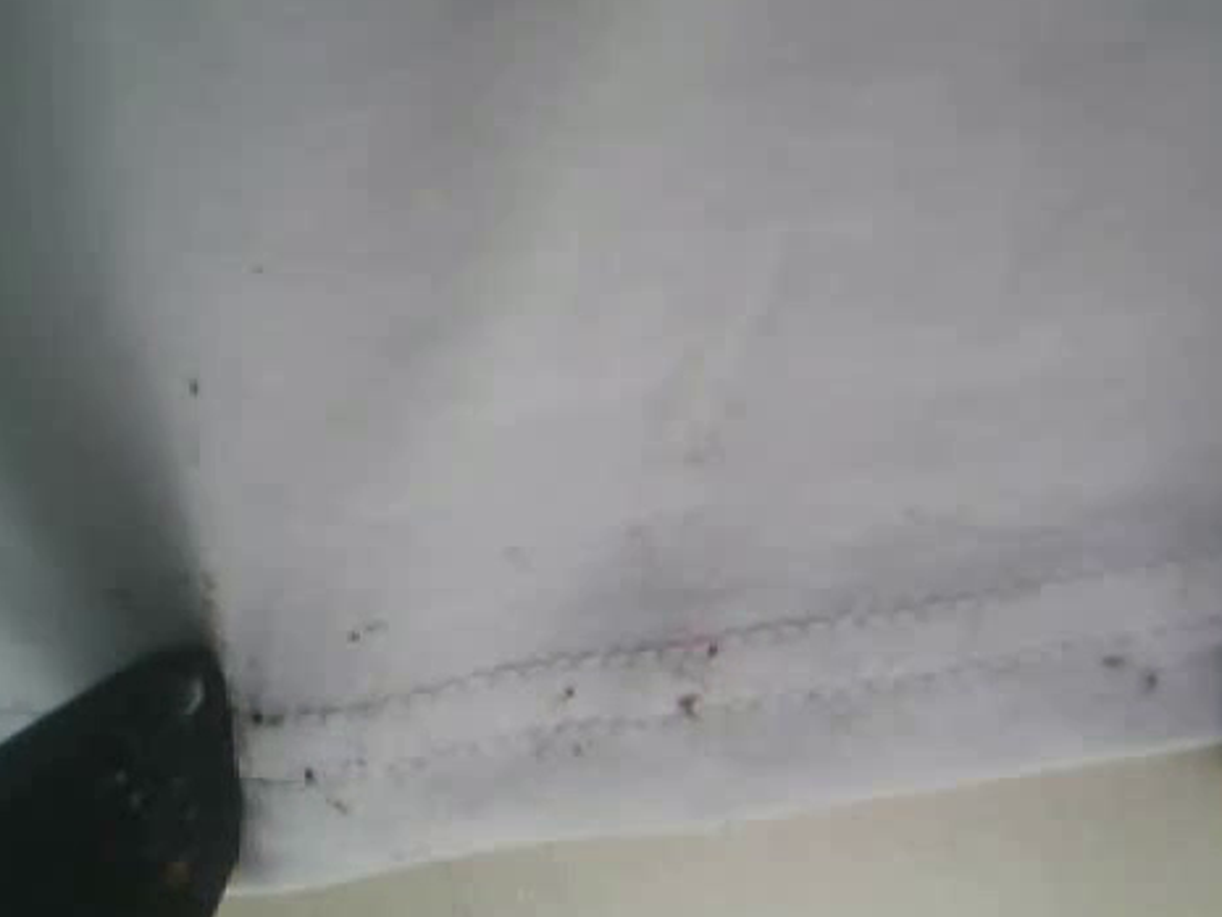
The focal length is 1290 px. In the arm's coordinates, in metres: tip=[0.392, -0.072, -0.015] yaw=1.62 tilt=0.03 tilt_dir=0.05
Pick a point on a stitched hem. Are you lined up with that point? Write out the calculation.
Stitched hem: pixel (750, 666)
Spot straight below the gripper: (737, 696)
Offset right in the image ≈ 0.001 m
Offset up in the image ≈ 0.002 m
Image right, in the arm's axes = (cos(yaw), sin(yaw)) = (cos(1.62), sin(1.62)) = (-0.049, 0.999)
Image up, in the arm's axes = (-sin(yaw), cos(yaw)) = (-0.999, -0.049)
Move = offset right × image right + offset up × image up = 0.001 × (-0.049, 0.999) + 0.002 × (-0.999, -0.049) = (-0.002, 0.001) m
Target = tip + move = (0.392, -0.072) + (-0.002, 0.001) = (0.390, -0.071) m
Length of the move = √((-0.002)² + 0.001²) = 0.002 m
Lined up (within 0.02 m)? 0.002 < 0.02, so yes
